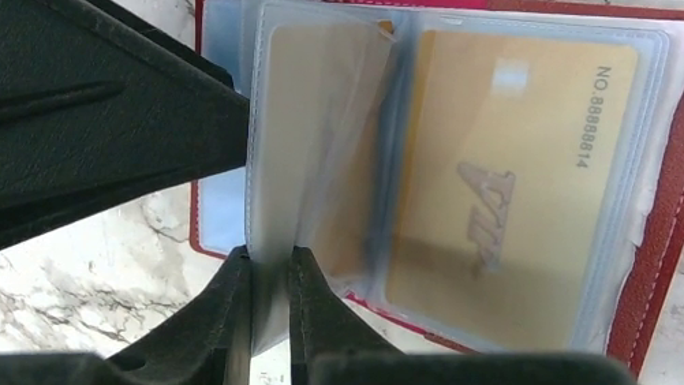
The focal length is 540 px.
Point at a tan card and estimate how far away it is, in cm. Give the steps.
Position in the image: (516, 116)
Opposite edges: (488, 340), (530, 38)
Apparent span = sqrt((530 - 488)^2 + (340 - 38)^2) = 305 px
Actual span ≈ 8.4 cm
Distance from the camera = focal length * actual span / apparent span = 540 * 8.4 / 305 = 14.9 cm
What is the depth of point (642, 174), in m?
0.129
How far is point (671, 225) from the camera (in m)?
0.132
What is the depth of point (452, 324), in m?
0.159
